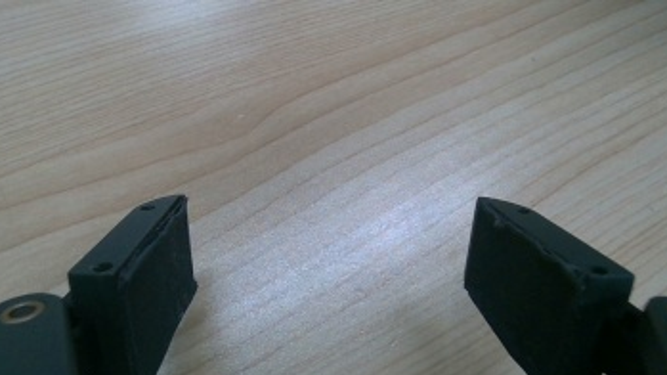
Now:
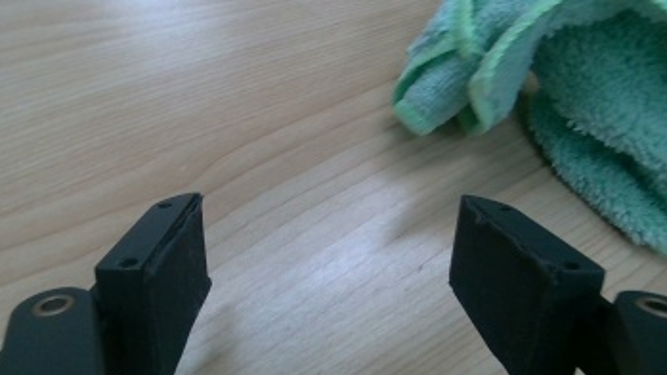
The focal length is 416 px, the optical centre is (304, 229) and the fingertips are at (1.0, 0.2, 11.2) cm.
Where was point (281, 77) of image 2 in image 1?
[342, 24]
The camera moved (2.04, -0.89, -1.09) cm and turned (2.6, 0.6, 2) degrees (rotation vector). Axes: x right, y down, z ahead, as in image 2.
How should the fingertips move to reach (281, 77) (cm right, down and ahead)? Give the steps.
In image 1: (342, 24)
Lens distortion: small
Without the rotation = (342, 24) rotated by (-2.6, -0.6, -2) degrees = (330, 46)
Parallax in x = 330 − 281 = 49 px
Pixels from centre = 330 − 304 = 26 px
Depth = (focal length × move right − pixels from centre × move ahead) ÷ parallax = (416 × 2.04 − 26 × (-1.09)) ÷ 49 = (848.64 − (-28.34)) ÷ 49 = 876.98 ÷ 49 = 17.9 cm
Right of the camera = (x − centre x) × depth ÷ focal length = (281 − 304) × 17.9 ÷ 416 = -1.0 cm
Down from the camera = (y − centre y) × depth ÷ focal length = (77 − 229) × 17.9 ÷ 416 = -6.5 cm
Offset = (right, down, depth) − fingertips = (-1.0, -6.5, 17.9) − (1.0, 0.2, 11.2) = (-2.0, -6.7, 6.7) cm
Between the fingers? no
